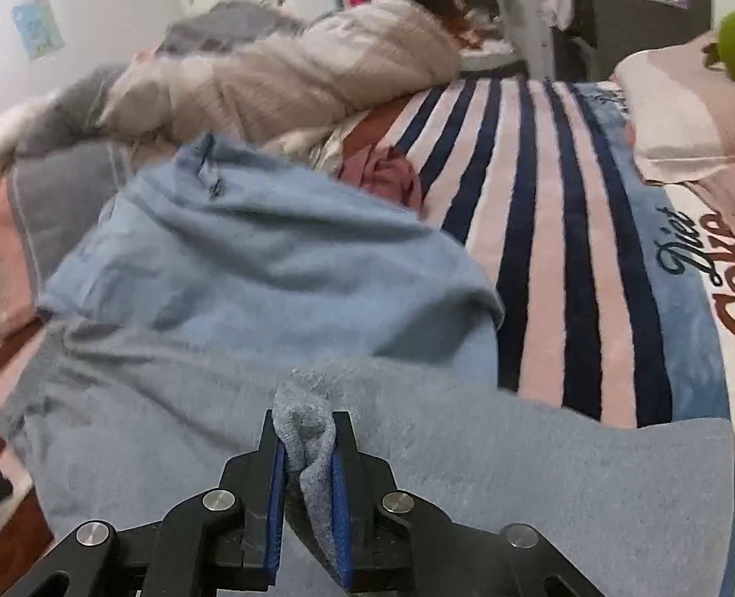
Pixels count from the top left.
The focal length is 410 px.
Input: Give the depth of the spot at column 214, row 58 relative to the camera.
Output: About 58.1 centimeters
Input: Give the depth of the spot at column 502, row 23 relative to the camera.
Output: About 196.0 centimeters
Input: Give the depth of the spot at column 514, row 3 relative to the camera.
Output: About 195.5 centimeters
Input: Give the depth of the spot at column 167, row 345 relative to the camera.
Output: About 30.6 centimeters
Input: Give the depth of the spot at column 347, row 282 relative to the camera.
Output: About 31.0 centimeters
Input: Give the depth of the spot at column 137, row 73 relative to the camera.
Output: About 50.8 centimeters
